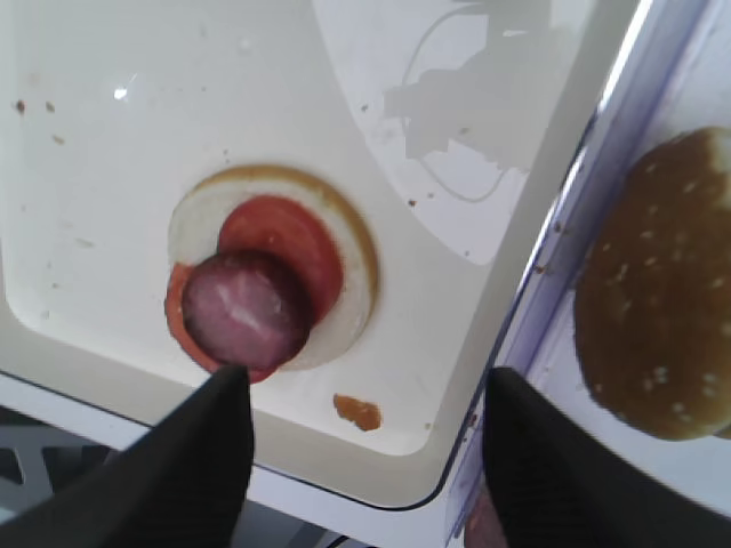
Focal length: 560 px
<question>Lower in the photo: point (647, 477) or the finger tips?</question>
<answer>point (647, 477)</answer>
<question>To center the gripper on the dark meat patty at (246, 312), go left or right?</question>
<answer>left</answer>
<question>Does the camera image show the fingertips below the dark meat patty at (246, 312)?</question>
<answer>yep</answer>
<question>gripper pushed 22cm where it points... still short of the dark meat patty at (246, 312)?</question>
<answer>nope</answer>
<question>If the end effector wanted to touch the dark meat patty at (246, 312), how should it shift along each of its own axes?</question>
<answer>left 4.6cm, then down 2.3cm, then forward 9.0cm</answer>
